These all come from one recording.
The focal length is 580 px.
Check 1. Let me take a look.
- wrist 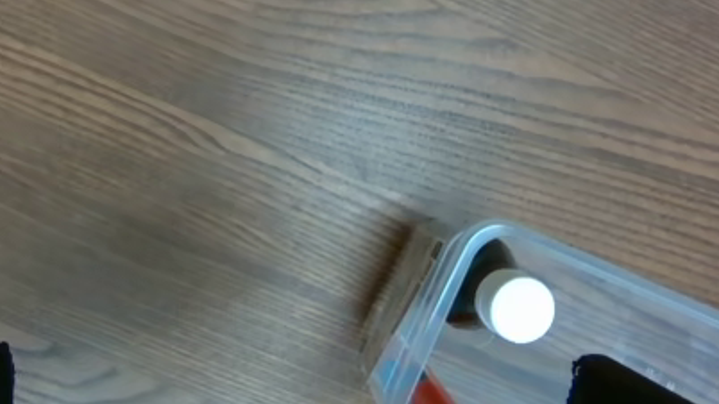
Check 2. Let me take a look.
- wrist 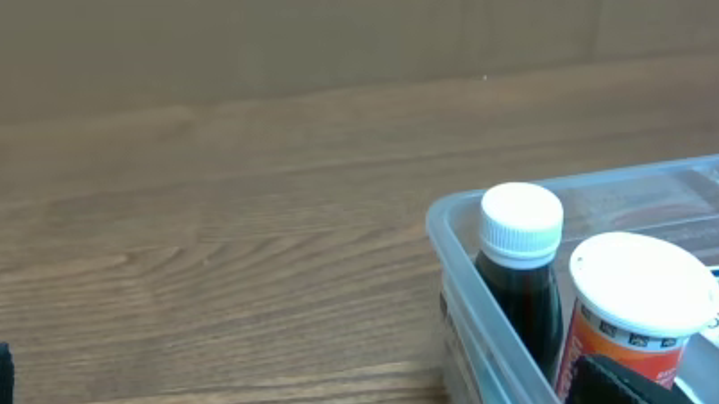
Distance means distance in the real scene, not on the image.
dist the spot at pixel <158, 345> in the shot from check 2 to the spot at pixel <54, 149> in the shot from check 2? That's roughly 0.291 m.
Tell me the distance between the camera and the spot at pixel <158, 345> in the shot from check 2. Roughly 0.318 m from the viewpoint.
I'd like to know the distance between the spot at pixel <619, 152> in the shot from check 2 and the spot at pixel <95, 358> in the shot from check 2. Estimated: 0.416 m.
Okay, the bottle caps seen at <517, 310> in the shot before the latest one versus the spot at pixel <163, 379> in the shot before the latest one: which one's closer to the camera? The bottle caps seen at <517, 310> in the shot before the latest one is closer.
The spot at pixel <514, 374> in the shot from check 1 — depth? About 0.401 m from the camera.
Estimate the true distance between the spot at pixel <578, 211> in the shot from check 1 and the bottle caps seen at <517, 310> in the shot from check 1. Approximately 0.155 m.
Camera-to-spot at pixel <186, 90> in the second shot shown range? Looks like 0.580 m.
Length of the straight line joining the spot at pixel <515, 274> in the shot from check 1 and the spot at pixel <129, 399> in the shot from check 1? It's about 0.241 m.
